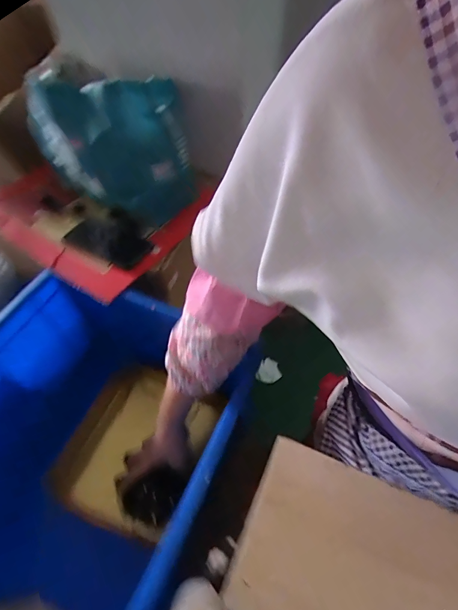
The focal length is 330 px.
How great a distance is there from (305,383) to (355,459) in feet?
1.230

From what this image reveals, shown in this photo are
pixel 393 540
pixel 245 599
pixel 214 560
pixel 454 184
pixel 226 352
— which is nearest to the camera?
pixel 454 184

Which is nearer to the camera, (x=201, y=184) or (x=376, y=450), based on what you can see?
(x=376, y=450)

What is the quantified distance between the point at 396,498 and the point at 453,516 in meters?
0.047

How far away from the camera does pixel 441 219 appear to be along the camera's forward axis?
0.566ft

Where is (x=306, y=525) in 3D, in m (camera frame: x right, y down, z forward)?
(0.069, 0.195, 0.295)

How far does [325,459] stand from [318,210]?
0.257 m

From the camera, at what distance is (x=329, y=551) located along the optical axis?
0.285 meters

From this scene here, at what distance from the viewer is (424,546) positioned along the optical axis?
288 mm

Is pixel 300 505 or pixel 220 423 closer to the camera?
pixel 300 505

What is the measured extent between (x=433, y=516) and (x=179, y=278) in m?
0.505

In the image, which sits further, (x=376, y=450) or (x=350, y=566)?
(x=376, y=450)

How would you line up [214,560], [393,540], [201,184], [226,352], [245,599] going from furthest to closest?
[201,184] → [226,352] → [214,560] → [393,540] → [245,599]

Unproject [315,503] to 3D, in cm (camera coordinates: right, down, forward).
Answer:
(7.9, 18.3, 30.7)

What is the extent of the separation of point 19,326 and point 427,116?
60.5 cm

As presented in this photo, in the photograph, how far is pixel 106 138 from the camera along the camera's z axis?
0.531 metres

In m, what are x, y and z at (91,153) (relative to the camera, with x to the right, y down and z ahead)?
(-0.224, -0.248, 0.546)

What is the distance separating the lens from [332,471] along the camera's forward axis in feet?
1.076

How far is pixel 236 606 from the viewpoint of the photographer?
258 millimetres

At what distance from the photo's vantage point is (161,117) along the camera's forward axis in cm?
56.6

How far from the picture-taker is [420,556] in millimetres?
283

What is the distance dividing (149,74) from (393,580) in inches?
28.44

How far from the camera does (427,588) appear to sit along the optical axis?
0.882 ft
